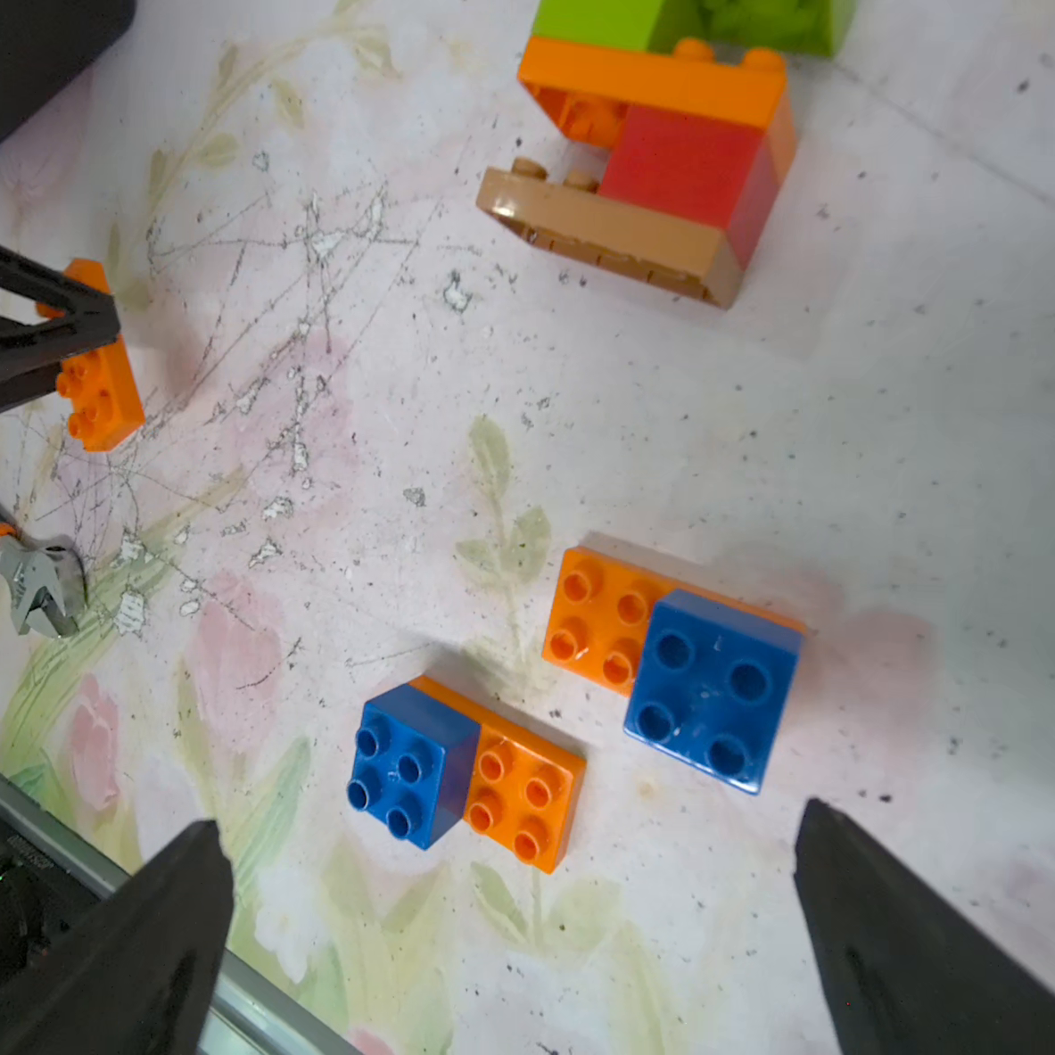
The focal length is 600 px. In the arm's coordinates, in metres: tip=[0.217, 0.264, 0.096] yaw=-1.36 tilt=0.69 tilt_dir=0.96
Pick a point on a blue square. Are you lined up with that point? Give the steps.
Blue square: at (716, 670)
Spot straight below the gripper: (624, 741)
Offset right in the image ≈ 0.021 m
Offset up in the image ≈ 0.018 m
Image right, in the arm's axes = (cos(yaw), sin(yaw)) = (cos(-1.36), sin(-1.36)) = (0.209, -0.978)
Image up, in the arm's axes = (-sin(yaw), cos(yaw)) = (0.978, 0.209)
Move = offset right × image right + offset up × image up = 0.021 × (0.209, -0.978) + 0.018 × (0.978, 0.209) = (0.022, -0.017) m
Target = tip + move = (0.217, 0.264) + (0.022, -0.017) = (0.239, 0.247) m
Length of the move = √(0.022² + (-0.017)²) = 0.028 m
Lined up (within 0.02 m)? 0.028 ≥ 0.02, so no
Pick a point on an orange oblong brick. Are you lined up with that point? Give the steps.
Orange oblong brick: at (526, 785)
Spot straight below the gripper: (624, 741)
Offset right in the image ≈ -0.036 m
Offset up in the image ≈ -0.024 m
Image right, in the arm's axes = (cos(yaw), sin(yaw)) = (cos(-1.36), sin(-1.36)) = (0.209, -0.978)
Image up, in the arm's axes = (-sin(yaw), cos(yaw)) = (0.978, 0.209)
Move = offset right × image right + offset up × image up = -0.036 × (0.209, -0.978) + (-0.024) × (0.978, 0.209) = (-0.031, 0.030) m
Target = tip + move = (0.217, 0.264) + (-0.031, 0.030) = (0.186, 0.294) m
Length of the move = √((-0.031)² + 0.030²) = 0.043 m
Lined up (within 0.02 m)? 0.043 ≥ 0.02, so no
